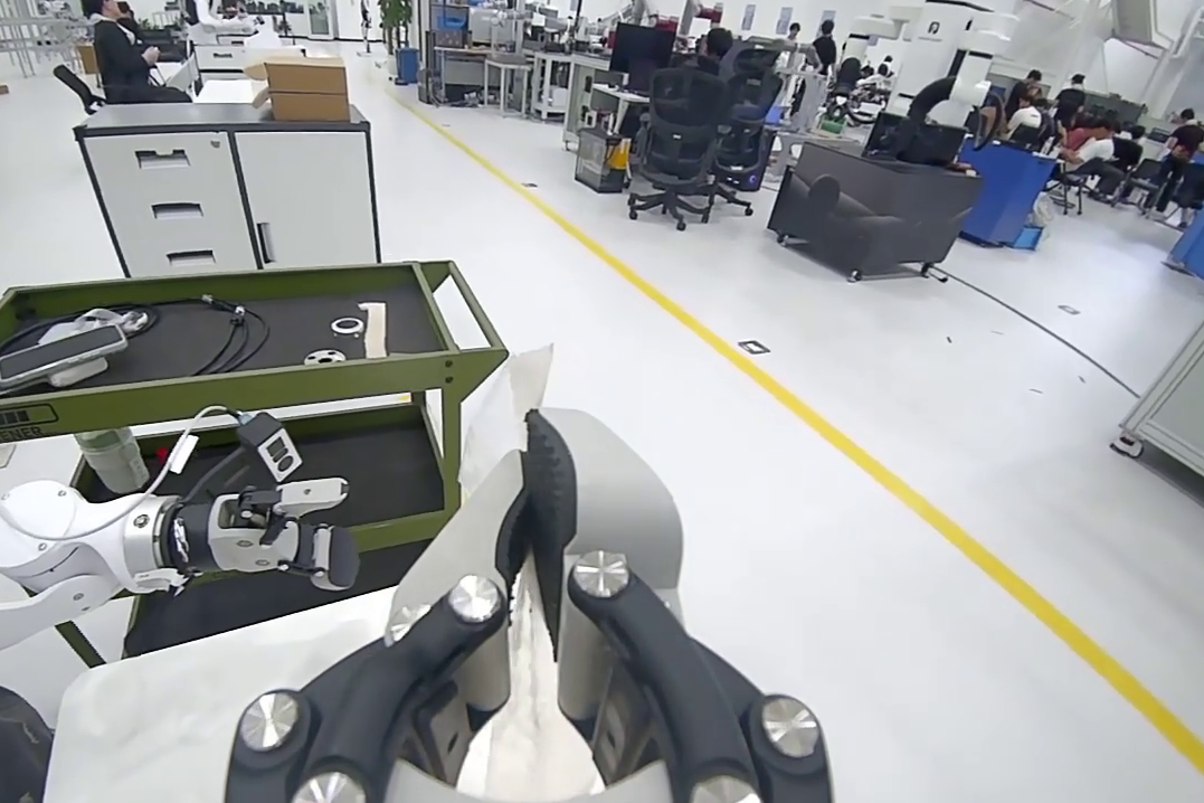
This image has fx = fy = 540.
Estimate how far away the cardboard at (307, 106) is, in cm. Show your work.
True span ≈ 19.0 cm
Edges: (272, 104), (349, 110)
Apparent span = √((349 − 272)² + (110 − 104)²) = 77 px
Depth = focal length × true span / apparent span = 540 × 19.0 / 77 = 133.2 cm
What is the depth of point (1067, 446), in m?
1.975
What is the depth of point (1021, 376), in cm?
239.3
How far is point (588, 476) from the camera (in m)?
0.101
